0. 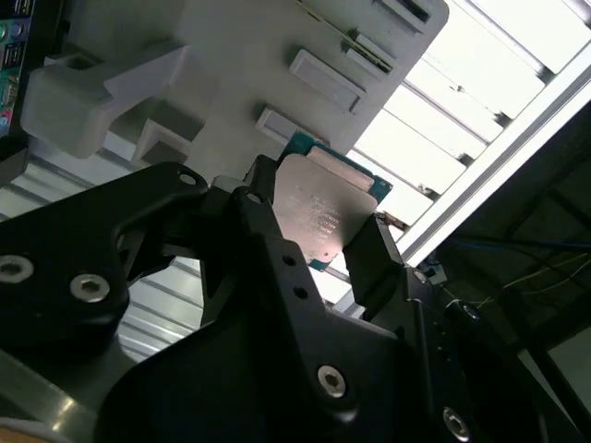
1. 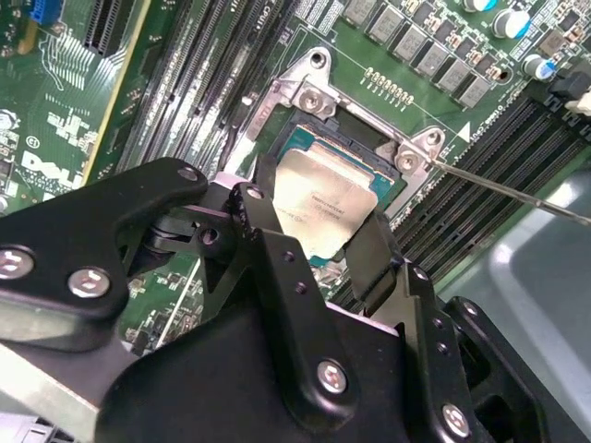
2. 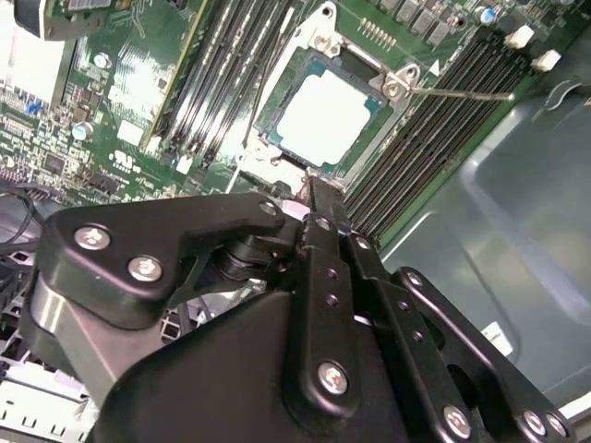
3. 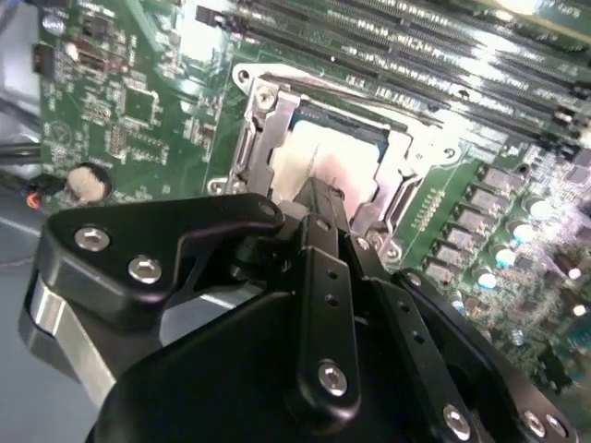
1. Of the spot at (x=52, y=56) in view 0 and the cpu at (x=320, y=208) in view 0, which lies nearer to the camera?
cpu at (x=320, y=208) in view 0
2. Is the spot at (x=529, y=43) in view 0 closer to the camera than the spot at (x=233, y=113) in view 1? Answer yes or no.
No
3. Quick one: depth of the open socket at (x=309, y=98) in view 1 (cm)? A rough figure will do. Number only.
13
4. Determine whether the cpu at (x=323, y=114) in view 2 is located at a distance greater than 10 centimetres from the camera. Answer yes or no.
Yes
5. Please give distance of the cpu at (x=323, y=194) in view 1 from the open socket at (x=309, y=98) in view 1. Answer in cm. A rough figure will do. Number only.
4
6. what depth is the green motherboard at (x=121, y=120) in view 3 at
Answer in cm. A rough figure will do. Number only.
18
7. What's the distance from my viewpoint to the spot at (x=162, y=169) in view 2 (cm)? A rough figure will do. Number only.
24
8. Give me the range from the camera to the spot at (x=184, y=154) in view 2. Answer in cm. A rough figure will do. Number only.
21
